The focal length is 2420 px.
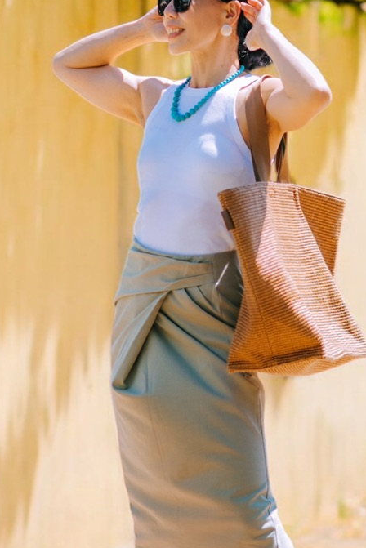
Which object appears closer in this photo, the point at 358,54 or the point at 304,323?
the point at 304,323

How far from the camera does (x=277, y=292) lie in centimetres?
557

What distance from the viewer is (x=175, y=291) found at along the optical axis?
6013mm

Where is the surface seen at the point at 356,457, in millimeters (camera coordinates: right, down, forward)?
(1037, 1098, 14476)

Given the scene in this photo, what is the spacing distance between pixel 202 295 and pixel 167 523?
22.6 inches

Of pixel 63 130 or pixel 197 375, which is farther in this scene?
pixel 63 130

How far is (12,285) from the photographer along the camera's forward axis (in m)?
9.54

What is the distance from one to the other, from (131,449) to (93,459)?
4.28 m

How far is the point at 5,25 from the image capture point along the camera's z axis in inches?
373

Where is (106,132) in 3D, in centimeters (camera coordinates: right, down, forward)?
(-33, -61, 1051)

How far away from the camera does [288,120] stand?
5.86m

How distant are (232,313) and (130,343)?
0.96 feet

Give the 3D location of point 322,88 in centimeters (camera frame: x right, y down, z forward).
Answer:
(33, -44, 574)

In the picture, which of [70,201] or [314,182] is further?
[314,182]

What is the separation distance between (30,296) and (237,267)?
3786 millimetres

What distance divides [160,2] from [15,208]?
3406 millimetres

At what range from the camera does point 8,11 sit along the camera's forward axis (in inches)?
375

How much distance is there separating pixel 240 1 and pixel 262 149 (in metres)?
0.42

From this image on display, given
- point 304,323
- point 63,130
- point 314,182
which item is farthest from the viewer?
point 314,182

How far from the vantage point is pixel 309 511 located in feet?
43.5

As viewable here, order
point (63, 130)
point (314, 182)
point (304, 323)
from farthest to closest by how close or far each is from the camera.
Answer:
point (314, 182)
point (63, 130)
point (304, 323)

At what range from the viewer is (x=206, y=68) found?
6260 mm

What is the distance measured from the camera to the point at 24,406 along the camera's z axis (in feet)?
31.8
